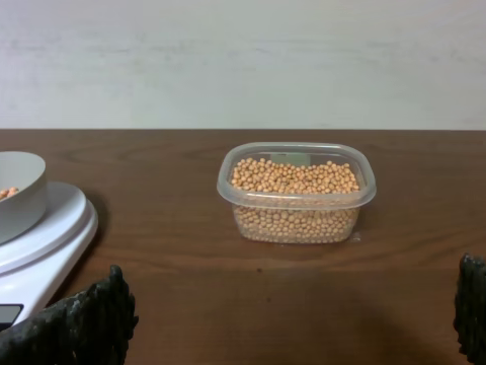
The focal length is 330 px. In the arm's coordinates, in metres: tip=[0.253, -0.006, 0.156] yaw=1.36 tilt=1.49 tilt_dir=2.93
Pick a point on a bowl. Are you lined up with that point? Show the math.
Bowl: pixel (0, 208)
Where the gripper would land, going straight down: below the image
Gap right in the image ~ -0.238 m
Gap up in the image ~ 0.156 m
Image right, in the arm's axes = (cos(yaw), sin(yaw)) = (cos(1.36), sin(1.36)) = (0.209, 0.978)
Image up, in the arm's axes = (-sin(yaw), cos(yaw)) = (-0.978, 0.209)
Move = gap right * image right + gap up * image up = -0.238 * (0.209, 0.978) + 0.156 * (-0.978, 0.209) = (-0.202, -0.200) m
Target = tip + move = (0.253, -0.006) + (-0.202, -0.200) = (0.051, -0.206) m
Distance to move = sqrt((-0.202)**2 + (-0.200)**2) = 0.284 m
Lined up (within 0.02 m)? 0.284 >= 0.02, so no
